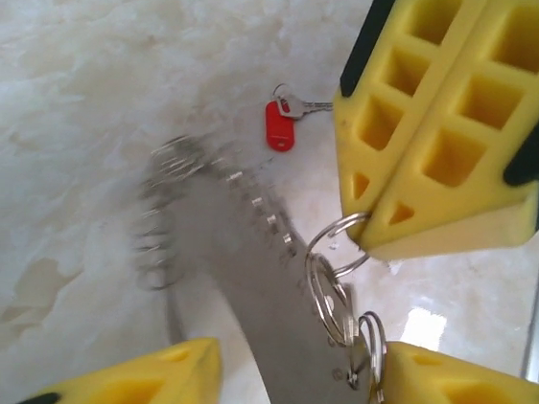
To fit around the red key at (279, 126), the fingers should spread 22 mm.
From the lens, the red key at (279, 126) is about 292 mm away.
